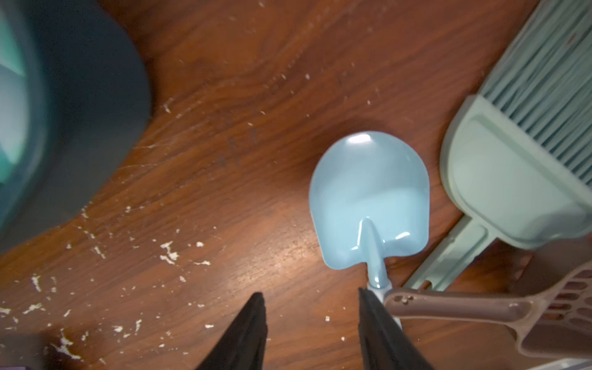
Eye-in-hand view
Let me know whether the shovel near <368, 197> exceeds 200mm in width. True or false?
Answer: false
